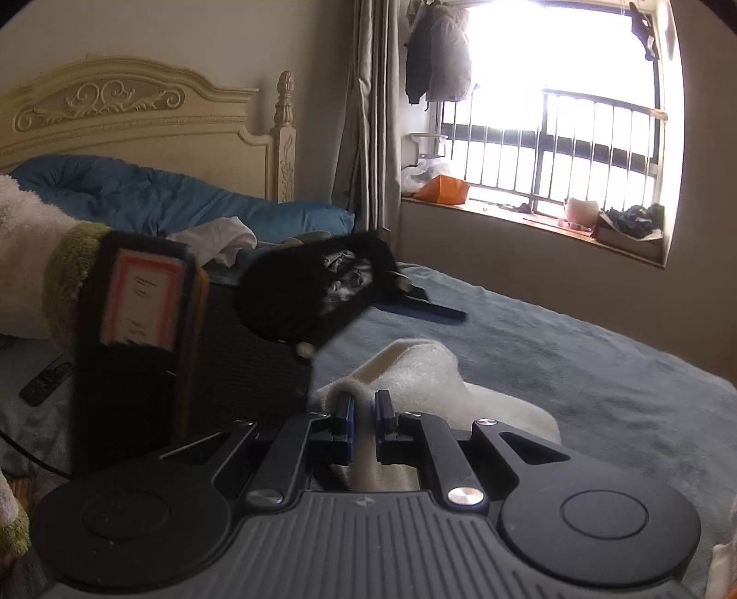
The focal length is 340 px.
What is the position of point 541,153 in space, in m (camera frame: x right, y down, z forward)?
(1.144, -1.070, 1.856)

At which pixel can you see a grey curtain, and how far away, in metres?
[368,115], 1.606 metres

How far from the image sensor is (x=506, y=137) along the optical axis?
1989 millimetres

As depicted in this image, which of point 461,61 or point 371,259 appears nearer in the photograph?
point 371,259

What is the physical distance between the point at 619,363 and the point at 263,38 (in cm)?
196.2

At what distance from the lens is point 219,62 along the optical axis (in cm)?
116.8

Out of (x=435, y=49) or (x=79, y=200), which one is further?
(x=435, y=49)

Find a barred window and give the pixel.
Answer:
(552, 129)

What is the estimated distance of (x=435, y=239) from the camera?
178.1 cm

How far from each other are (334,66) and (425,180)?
35.42 inches

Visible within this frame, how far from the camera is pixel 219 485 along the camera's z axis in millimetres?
61

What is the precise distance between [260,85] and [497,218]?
134.0 centimetres

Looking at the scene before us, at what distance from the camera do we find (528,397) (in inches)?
19.96

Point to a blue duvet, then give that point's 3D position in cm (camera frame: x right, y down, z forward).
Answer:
(184, 202), at (-60.0, -37.8, 97.9)

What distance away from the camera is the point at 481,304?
33.96 inches

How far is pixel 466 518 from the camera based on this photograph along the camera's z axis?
51 millimetres

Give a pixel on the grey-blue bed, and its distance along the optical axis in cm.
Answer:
(575, 368), 58.4 cm

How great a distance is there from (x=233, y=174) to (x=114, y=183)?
2.164 feet

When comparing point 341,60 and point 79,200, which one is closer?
point 79,200

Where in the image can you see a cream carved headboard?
(129, 115)

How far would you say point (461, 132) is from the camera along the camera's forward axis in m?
2.199

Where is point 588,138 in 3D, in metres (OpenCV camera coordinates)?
(1.393, -1.123, 1.612)
